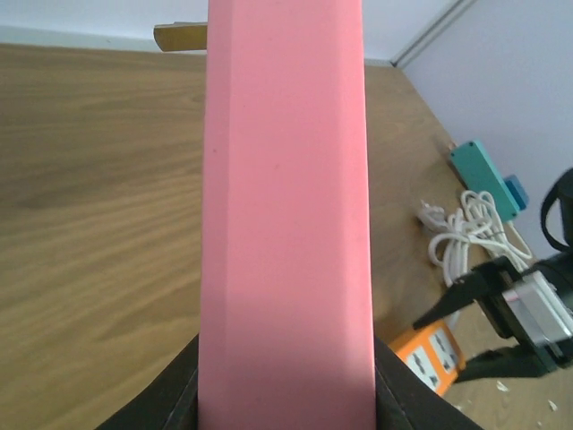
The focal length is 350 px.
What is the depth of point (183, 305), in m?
0.234
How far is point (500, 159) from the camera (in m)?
0.739
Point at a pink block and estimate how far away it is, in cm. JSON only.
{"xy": [287, 347], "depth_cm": 5.9}
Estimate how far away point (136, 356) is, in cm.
20.2
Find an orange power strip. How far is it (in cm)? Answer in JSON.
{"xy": [431, 351], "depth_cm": 30.9}
